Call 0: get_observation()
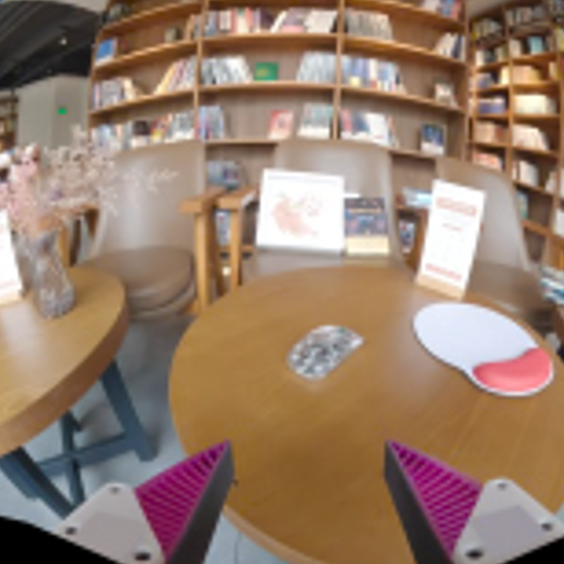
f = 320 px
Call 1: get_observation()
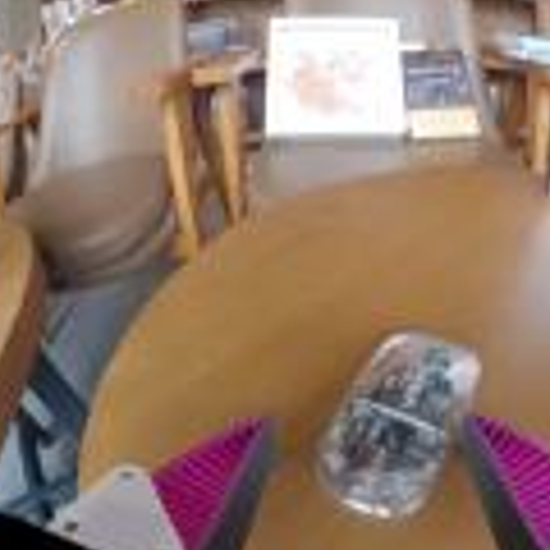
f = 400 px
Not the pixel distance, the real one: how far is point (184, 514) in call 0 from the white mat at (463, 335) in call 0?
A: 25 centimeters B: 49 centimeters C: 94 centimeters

B

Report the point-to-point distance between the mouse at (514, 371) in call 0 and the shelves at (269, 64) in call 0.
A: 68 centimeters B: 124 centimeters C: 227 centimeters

C

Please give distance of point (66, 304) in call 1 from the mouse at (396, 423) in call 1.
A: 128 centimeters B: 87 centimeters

A

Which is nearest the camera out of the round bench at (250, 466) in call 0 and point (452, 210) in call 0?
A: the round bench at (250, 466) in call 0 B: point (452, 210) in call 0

A

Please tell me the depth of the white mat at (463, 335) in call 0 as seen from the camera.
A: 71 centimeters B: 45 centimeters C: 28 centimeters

B

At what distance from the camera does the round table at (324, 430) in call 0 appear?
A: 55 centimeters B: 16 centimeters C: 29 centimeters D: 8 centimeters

C

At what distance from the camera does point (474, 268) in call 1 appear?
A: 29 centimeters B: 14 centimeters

A

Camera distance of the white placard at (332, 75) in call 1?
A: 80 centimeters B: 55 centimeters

A

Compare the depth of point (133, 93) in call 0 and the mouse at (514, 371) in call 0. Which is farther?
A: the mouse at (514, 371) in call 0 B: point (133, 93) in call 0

B

